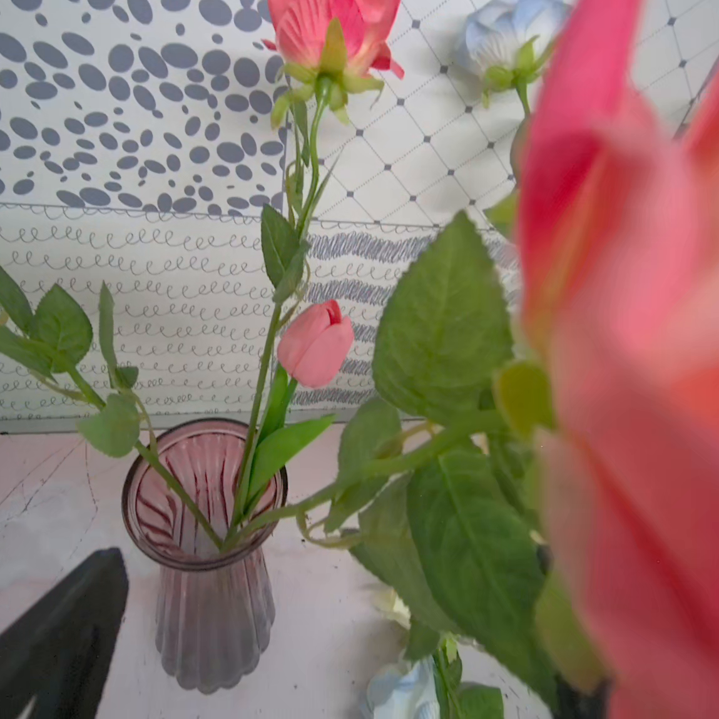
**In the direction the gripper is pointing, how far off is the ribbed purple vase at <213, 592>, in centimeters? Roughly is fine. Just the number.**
11

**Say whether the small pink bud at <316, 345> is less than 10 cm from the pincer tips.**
No.

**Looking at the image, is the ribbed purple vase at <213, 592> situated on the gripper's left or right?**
left

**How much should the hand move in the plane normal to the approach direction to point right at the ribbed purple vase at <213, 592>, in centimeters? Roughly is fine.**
7 to the left, 18 down

